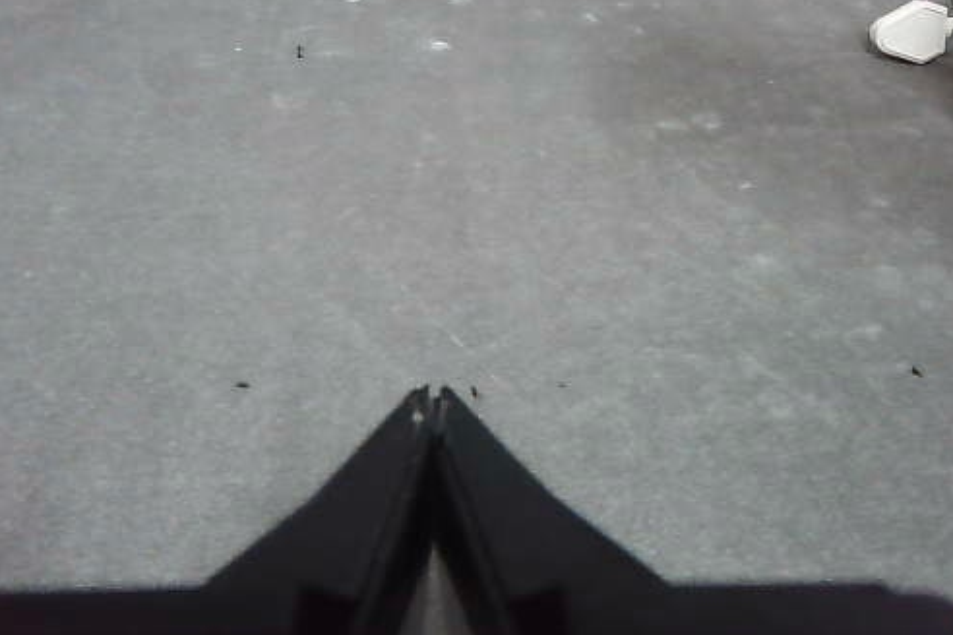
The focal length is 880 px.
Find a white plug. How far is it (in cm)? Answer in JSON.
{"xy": [909, 33], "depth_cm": 47.4}
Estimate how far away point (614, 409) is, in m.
0.269
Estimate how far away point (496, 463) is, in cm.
10.4
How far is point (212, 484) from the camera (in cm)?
24.0
